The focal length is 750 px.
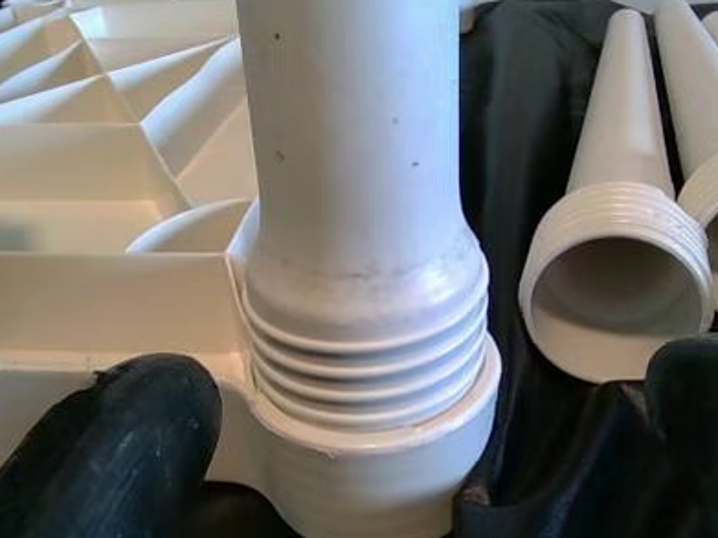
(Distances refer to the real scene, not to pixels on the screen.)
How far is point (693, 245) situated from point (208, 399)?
14.1 centimetres

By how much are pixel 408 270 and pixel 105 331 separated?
102mm

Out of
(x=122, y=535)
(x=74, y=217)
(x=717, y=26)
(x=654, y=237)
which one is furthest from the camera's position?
(x=717, y=26)

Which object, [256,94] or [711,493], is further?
[256,94]

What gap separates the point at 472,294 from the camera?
0.137m

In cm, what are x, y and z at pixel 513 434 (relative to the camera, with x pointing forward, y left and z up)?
(17.3, -3.6, -3.9)

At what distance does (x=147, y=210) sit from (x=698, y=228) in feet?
0.663

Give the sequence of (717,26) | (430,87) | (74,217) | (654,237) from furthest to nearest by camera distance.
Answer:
(717,26) → (74,217) → (654,237) → (430,87)

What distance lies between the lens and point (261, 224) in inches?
5.31

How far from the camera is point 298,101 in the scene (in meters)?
0.115

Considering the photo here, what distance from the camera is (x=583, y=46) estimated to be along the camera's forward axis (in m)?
0.498

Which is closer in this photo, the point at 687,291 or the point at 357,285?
the point at 357,285

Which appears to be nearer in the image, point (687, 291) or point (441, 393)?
point (441, 393)

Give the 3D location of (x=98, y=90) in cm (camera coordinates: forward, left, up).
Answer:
(35.6, 12.3, 8.4)

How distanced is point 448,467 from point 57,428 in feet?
0.288

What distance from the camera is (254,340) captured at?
0.142 meters

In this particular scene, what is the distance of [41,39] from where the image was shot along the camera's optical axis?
49.0cm

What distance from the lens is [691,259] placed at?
183 mm

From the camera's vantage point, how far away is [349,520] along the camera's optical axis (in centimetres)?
14.6

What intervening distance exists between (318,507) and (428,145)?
0.245ft

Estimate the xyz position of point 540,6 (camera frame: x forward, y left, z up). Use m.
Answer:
(0.590, -0.143, 0.206)

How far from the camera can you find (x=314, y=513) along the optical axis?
148 millimetres
